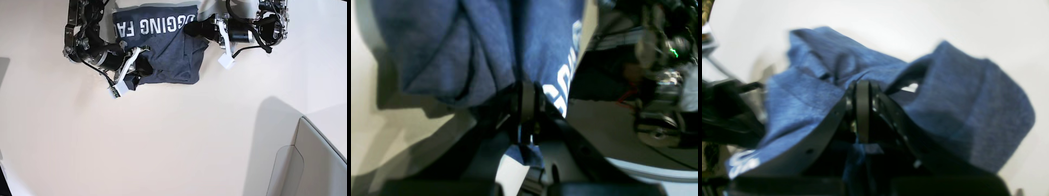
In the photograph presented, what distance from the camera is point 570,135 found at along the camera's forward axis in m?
0.07

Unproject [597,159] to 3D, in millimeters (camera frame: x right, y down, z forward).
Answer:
(28, 24, 59)

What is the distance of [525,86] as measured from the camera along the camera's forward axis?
99mm

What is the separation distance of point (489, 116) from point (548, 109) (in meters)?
0.04

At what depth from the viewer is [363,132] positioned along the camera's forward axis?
72 mm

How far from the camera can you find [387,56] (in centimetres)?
7.6

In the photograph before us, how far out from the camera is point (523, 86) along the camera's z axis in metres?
0.10

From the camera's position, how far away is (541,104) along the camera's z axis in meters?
0.09

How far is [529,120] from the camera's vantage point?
0.10 m

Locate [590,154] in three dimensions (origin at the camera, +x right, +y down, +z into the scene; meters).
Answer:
(0.026, 0.023, 0.061)

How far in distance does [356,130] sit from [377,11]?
0.191 feet

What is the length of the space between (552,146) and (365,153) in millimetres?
95

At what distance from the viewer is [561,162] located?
0.225ft

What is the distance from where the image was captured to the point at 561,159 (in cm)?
6.9

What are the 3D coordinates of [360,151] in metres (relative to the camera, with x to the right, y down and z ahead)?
(-0.083, 0.026, 0.071)
